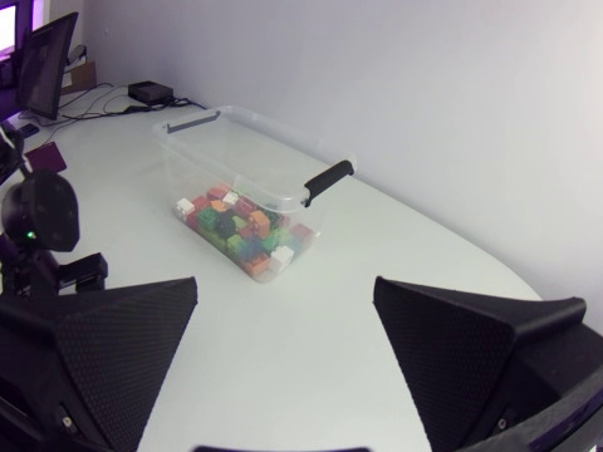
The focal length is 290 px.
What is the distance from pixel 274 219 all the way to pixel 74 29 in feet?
9.358

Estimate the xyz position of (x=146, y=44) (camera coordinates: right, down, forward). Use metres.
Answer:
(-0.761, -0.892, 1.048)

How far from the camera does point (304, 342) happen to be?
362mm

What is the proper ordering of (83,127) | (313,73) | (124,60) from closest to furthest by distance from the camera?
(313,73)
(83,127)
(124,60)

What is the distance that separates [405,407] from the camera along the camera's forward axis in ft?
0.986

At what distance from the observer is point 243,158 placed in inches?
20.94

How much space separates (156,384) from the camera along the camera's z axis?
0.221ft

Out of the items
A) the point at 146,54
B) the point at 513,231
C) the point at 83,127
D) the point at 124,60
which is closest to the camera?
the point at 513,231

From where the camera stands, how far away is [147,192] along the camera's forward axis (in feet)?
1.762

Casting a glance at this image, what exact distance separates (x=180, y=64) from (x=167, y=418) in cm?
119.9

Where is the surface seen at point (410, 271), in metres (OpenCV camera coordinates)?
(0.203, 0.087, 0.502)

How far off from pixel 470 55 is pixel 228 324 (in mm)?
668

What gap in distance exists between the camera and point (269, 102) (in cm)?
81.1

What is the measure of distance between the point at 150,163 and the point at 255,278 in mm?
434

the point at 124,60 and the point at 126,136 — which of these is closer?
the point at 126,136

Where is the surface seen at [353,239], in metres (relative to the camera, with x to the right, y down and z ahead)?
(0.101, 0.026, 0.546)

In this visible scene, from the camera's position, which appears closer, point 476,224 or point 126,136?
point 476,224

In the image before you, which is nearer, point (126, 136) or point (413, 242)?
point (413, 242)

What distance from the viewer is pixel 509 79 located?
414 millimetres

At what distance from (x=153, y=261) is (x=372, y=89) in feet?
1.954

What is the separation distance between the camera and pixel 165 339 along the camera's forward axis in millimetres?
75

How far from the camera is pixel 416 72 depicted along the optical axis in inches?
20.95

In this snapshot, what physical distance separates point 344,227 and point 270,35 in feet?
1.941
